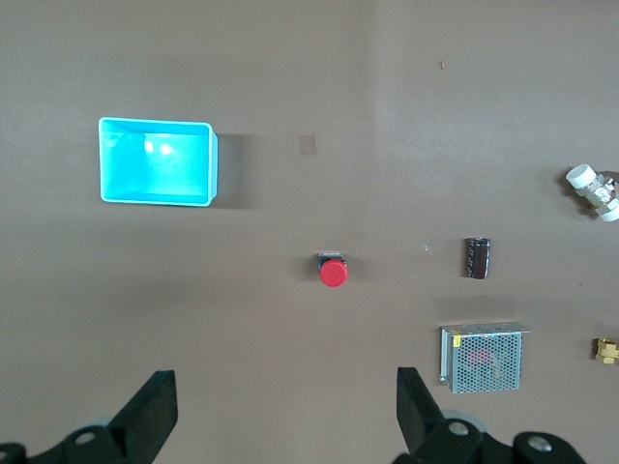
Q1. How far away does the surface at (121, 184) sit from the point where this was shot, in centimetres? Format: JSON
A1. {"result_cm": 53.2}

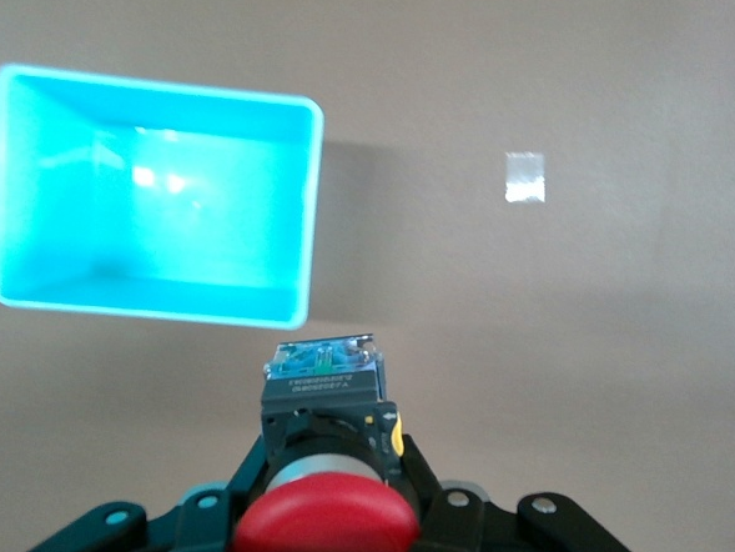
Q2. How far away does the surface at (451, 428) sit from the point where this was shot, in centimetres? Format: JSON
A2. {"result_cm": 31.6}

